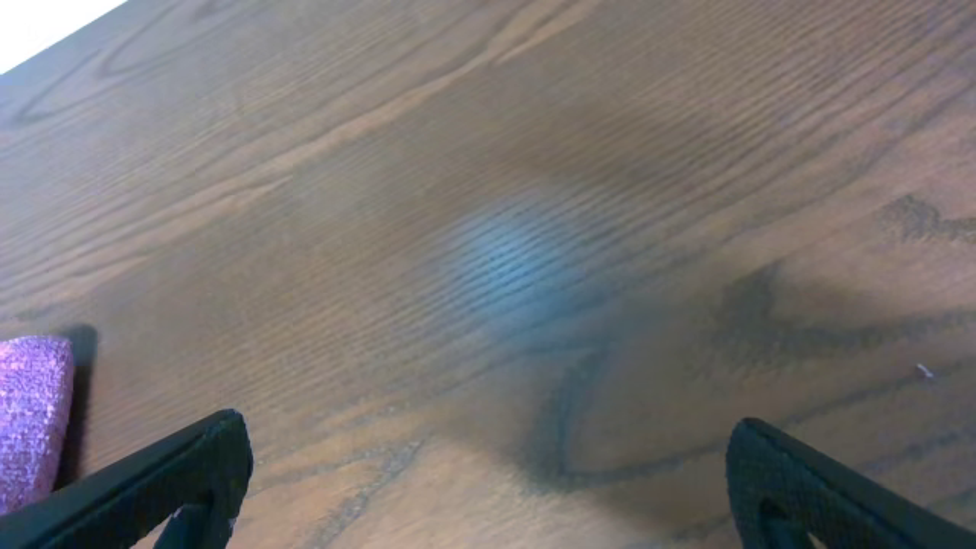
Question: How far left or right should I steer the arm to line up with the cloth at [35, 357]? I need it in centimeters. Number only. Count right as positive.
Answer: -24.0

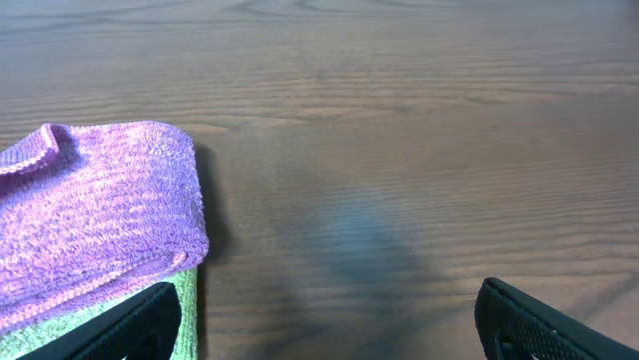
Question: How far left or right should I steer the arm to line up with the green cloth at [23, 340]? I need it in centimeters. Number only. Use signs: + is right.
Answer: -15.1

